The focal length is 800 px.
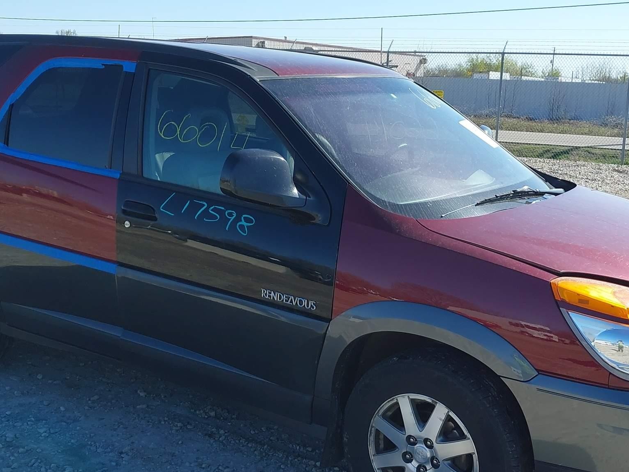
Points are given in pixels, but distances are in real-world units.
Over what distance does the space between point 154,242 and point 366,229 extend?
45.7 inches

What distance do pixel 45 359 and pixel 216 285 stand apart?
2120 mm

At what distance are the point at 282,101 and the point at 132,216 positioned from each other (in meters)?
0.95

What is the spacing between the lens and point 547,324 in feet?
9.50

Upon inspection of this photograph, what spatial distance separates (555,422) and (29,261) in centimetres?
297

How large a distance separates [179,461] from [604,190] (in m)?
10.4

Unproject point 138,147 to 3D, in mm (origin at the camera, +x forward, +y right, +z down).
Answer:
(4085, -885, -443)

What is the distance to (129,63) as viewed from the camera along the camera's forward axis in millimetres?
4241

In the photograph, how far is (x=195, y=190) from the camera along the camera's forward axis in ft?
12.6

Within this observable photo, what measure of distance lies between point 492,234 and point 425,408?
0.76 metres

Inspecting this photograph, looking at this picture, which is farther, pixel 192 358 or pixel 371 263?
pixel 192 358

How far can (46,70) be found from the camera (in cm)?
461

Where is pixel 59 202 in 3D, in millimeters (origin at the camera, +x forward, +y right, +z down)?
(4299, -1346, -178)

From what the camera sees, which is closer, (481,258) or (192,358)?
(481,258)

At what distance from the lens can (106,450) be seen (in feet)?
13.3

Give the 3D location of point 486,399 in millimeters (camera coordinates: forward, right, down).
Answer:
(3038, 657, 627)

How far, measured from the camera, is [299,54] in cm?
464

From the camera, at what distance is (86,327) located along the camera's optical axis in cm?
432

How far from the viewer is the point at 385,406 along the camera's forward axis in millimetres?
3314

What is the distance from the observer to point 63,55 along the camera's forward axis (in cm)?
456
